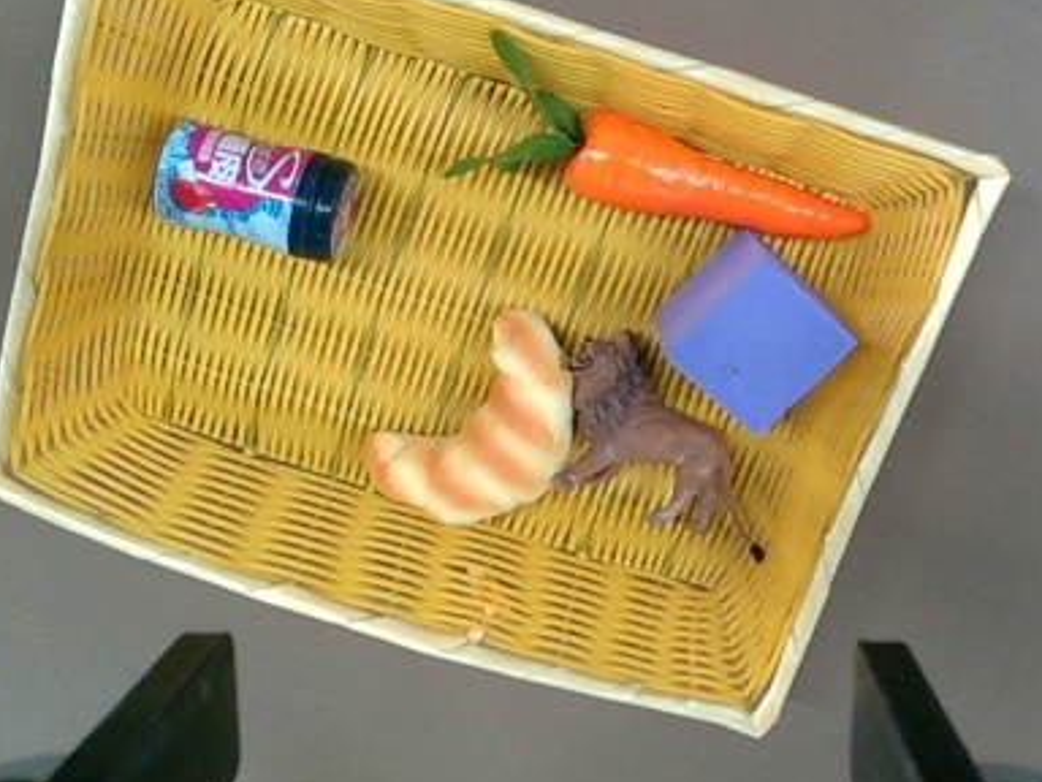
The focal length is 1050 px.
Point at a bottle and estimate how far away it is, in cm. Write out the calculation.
Location: (283, 196)
Opposite edges: (159, 166), (351, 215)
Apparent size = √((351 - 159)² + (215 - 166)²) = 198 px
True size ≈ 8.3 cm
Depth = focal length · true size / apparent size = 1050 · 8.3 / 198 = 44.0 cm
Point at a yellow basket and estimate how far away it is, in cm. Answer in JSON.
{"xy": [194, 378], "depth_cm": 52.2}
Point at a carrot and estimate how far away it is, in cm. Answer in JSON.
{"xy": [628, 166], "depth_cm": 46.2}
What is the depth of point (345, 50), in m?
0.483
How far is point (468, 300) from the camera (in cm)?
51.1
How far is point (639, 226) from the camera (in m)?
0.503
